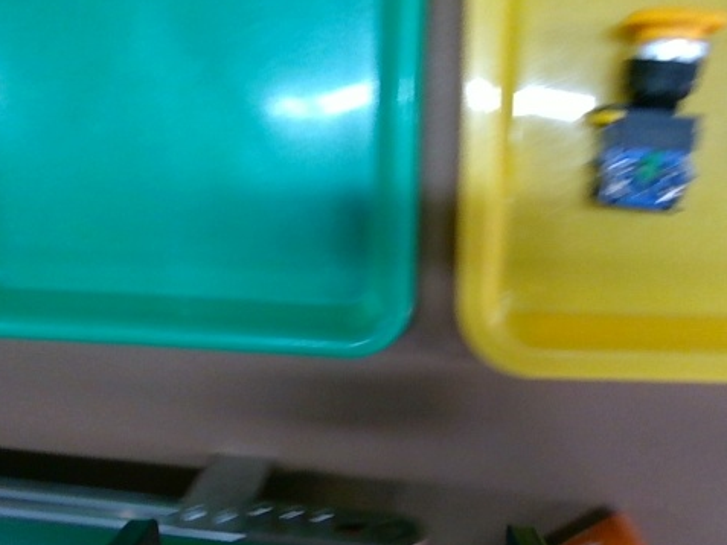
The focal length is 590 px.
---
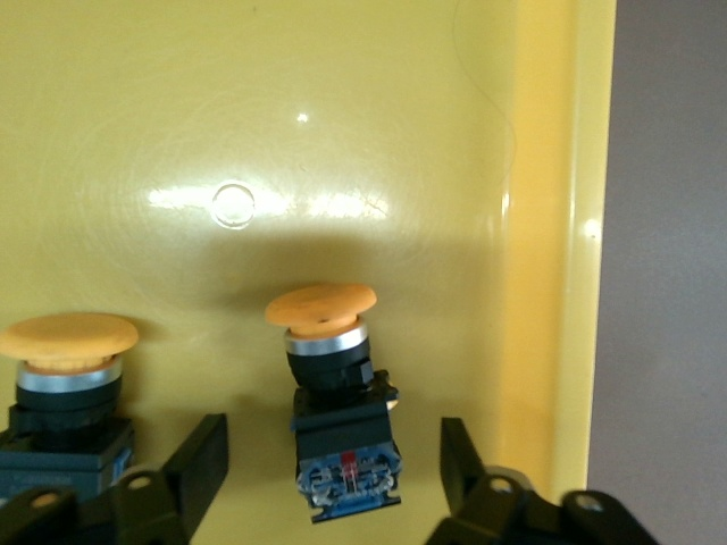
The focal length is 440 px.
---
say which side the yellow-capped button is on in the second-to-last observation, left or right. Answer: Right
